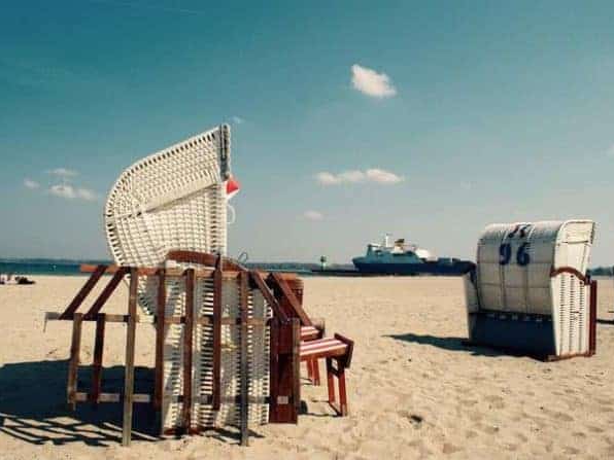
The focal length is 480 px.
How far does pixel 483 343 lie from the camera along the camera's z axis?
8.91 m

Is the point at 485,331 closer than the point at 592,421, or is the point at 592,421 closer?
the point at 592,421

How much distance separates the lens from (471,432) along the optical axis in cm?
443

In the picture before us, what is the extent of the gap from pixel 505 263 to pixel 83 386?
6926 mm

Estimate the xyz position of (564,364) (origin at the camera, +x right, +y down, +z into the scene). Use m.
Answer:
(4.01, 2.11, 7.44)

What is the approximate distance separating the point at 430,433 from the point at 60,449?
319cm

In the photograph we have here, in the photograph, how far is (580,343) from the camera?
8.15m

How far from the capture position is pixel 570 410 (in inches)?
200

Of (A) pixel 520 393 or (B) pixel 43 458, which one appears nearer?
(B) pixel 43 458

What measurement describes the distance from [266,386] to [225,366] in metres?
0.44

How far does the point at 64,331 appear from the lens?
9.14 metres

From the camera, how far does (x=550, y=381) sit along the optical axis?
6.35m

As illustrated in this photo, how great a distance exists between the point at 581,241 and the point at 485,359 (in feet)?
8.98

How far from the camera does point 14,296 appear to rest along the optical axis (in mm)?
17407

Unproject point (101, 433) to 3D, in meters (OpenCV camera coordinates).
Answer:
(-1.84, 1.83, 4.30)

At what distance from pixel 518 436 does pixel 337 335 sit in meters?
1.97

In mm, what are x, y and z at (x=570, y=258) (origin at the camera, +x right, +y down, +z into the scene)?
(4490, 493, 8131)

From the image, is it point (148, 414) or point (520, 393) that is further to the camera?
point (520, 393)

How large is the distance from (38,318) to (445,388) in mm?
9718

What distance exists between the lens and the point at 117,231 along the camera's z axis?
444 cm

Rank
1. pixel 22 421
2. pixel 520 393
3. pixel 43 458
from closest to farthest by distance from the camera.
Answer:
pixel 43 458 < pixel 22 421 < pixel 520 393

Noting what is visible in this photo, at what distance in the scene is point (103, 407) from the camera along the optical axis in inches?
197

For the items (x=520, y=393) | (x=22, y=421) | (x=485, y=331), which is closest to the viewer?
(x=22, y=421)
